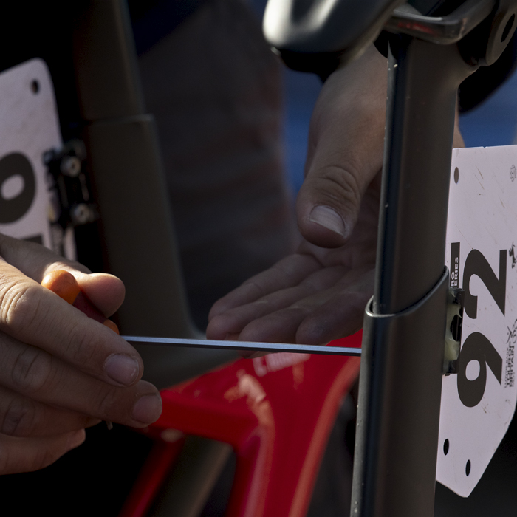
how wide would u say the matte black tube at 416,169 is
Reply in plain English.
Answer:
The matte black tube at 416,169 has a width of 3.1 centimeters.
